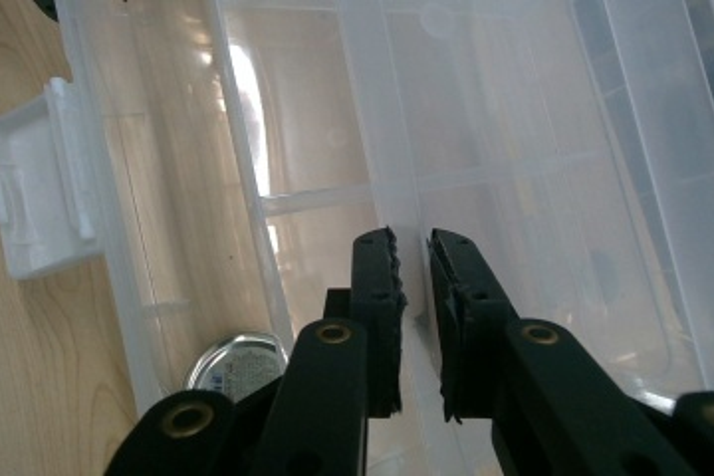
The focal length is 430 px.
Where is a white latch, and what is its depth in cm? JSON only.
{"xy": [44, 203], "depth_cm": 18.0}
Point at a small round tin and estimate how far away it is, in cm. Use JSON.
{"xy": [240, 365], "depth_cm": 23.1}
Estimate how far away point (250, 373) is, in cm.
23.2
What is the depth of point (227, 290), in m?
0.259
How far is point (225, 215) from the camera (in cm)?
26.7
